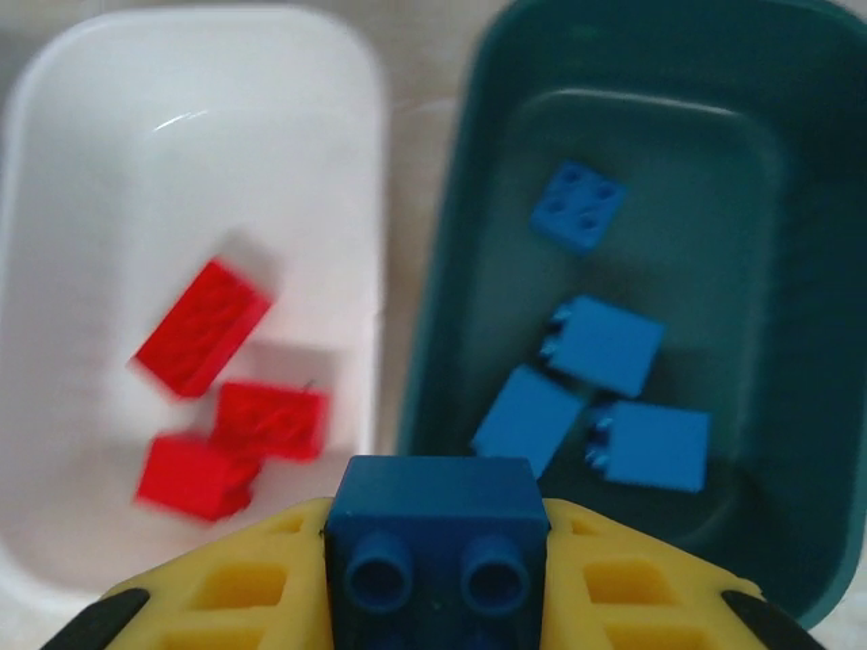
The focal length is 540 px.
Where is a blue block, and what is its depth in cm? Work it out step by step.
Position in the image: (531, 416)
Opposite edges: (493, 405), (559, 444)
Size in the image = sqrt((559 - 493)^2 + (444 - 405)^2) = 77 px
True size ≈ 3.1 cm
Distance = focal length * true size / size in the image = 540 * 3.1 / 77 = 21.7 cm
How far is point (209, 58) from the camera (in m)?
0.25
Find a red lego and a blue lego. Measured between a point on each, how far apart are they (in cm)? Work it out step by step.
Red lego: pixel (203, 331), depth ≈ 25.0 cm
Blue lego: pixel (579, 203), depth ≈ 24.4 cm
Offset in the image plane ≈ 18.4 cm
Depth offset = 25.0 - 24.4 = 0.6 cm
Distance = sqrt(offset in the image plane^2 + depth offset^2) = sqrt(18.4^2 + 0.6^2) = 18.4 cm
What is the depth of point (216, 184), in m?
0.28
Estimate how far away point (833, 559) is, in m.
0.18
